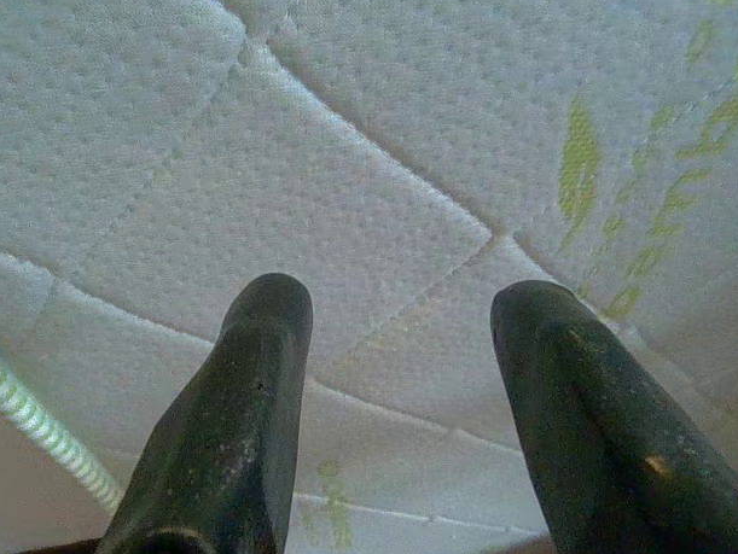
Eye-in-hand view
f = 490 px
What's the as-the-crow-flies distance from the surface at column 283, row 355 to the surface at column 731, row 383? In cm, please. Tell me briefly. Estimated: 33.1 cm.
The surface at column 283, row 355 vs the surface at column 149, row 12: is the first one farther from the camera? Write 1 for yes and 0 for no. 0
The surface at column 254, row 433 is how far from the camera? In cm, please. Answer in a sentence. The camera is 6.0 cm from the surface at column 254, row 433.
